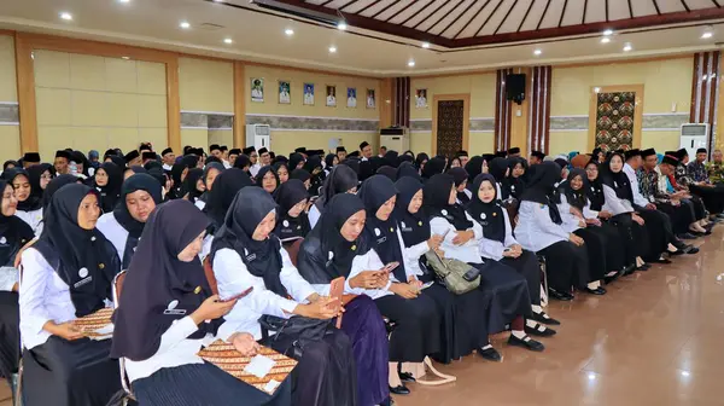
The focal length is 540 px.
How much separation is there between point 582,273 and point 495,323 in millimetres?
1723

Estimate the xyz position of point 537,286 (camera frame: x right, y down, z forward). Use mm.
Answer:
(1453, 694, 4504)

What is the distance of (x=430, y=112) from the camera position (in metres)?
16.2

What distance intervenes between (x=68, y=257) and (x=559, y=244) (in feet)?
13.5

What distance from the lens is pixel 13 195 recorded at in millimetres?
3559

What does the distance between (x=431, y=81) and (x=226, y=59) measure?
6209 millimetres

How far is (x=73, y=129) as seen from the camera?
34.0 feet

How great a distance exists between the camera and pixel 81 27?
9352mm

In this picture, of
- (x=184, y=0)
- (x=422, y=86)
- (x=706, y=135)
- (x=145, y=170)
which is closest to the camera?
(x=145, y=170)

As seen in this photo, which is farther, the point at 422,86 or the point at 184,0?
the point at 422,86

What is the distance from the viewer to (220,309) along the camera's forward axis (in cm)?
228

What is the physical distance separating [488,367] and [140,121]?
9.68m

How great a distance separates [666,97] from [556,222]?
9077mm

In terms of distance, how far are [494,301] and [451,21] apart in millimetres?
6727

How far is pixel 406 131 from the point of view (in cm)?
1620

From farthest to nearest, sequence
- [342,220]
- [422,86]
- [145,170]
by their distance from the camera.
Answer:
1. [422,86]
2. [145,170]
3. [342,220]

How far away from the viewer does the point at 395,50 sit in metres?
11.7

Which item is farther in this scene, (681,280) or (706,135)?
(706,135)

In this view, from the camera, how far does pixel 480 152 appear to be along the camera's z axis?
607 inches

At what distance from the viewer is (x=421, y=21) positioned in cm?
932

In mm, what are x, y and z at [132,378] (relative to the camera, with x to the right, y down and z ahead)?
(-932, 712, 2207)

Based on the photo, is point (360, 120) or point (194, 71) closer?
point (194, 71)

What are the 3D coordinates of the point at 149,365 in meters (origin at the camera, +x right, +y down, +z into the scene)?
(-0.87, 0.66, 2.21)
